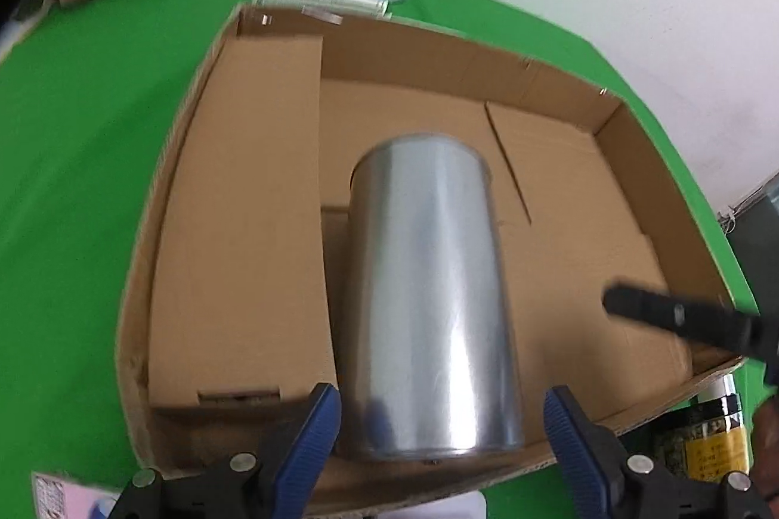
In camera coordinates, the cardboard box has a depth of 139 millimetres.
To fit around the silver metal can, the fingers should spread 69 millimetres.
